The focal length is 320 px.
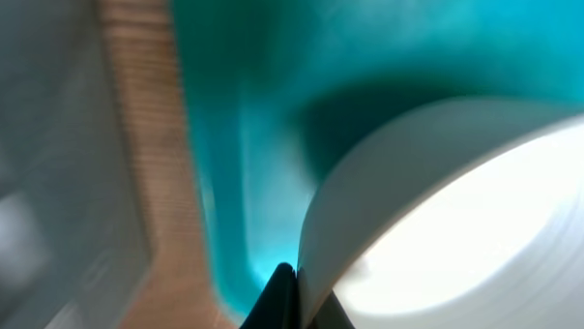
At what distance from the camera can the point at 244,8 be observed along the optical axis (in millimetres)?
102

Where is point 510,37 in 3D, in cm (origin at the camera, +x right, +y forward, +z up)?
(7.4, 10.4, 4.3)

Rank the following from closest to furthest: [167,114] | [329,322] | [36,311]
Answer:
[329,322]
[36,311]
[167,114]

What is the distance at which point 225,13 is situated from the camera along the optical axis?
0.103 metres

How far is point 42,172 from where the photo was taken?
90mm

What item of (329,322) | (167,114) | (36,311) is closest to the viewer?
(329,322)

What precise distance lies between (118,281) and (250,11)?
0.122 metres

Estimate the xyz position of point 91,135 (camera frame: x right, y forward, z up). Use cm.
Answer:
(-6.9, 10.9, 1.0)

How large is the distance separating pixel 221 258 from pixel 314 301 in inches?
3.68

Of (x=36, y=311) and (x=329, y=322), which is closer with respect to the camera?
(x=329, y=322)

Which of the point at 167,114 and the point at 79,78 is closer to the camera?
the point at 79,78

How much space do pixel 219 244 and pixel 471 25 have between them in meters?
0.134

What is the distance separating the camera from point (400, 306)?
0.136m

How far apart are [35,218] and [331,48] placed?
0.339 ft

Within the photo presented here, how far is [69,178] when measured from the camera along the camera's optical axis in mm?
101

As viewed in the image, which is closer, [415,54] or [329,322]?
[329,322]

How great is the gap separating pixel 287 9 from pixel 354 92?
0.037 meters

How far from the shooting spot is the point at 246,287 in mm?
166

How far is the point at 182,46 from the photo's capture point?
0.108 m

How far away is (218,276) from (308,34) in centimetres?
11.9

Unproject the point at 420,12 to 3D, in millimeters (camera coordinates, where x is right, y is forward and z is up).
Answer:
(42, 101, 50)

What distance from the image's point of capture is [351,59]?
0.109 m

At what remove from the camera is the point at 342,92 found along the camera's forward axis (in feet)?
0.378
